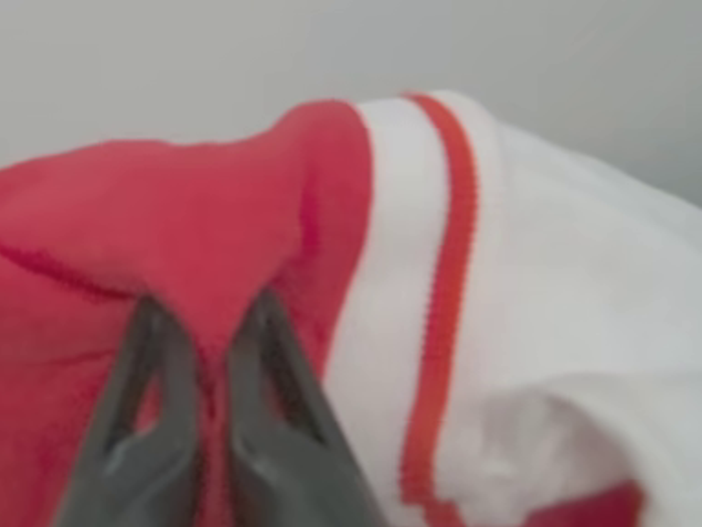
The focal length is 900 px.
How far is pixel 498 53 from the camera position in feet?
1.736

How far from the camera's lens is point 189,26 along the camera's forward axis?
19.28 inches

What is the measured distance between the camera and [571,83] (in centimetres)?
54.8

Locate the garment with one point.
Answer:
(145,231)

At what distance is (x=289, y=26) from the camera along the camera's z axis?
1.635 feet

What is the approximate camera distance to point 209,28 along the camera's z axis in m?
0.492

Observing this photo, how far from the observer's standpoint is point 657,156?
0.596 meters
